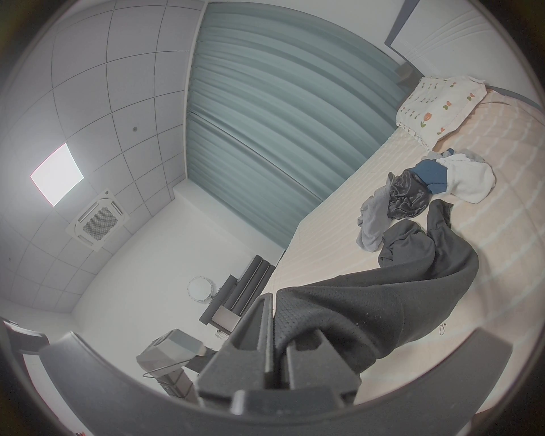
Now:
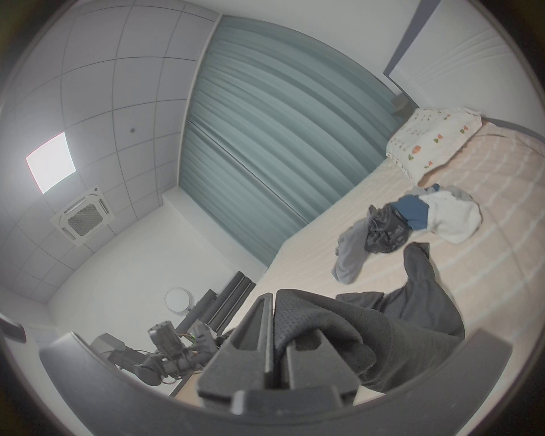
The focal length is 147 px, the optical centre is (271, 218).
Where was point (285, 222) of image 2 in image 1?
[300, 202]
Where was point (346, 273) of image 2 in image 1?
[372, 240]
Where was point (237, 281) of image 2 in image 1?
[256, 265]
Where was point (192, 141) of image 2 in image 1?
[195, 131]
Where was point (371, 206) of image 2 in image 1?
[390, 173]
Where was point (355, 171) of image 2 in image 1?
[366, 144]
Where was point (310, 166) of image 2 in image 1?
[320, 142]
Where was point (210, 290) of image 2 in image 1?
[231, 276]
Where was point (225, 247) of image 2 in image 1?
[241, 233]
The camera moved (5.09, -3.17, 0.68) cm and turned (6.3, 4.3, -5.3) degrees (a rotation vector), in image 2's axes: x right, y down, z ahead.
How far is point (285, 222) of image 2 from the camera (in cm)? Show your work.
Same point in image 1: (300, 202)
Lens distortion: small
Corrected for the turn = (300, 202) rotated by (-6.3, -4.3, 5.3) degrees = (289, 220)
Shift in x = 289 - 285 = 4 px, too small to triangulate
Estimated depth ≈ 215.8 cm
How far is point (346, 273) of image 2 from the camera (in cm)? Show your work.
Same point in image 1: (372, 240)
Lens distortion: too large to triangulate
Estimated depth ≈ 46.9 cm
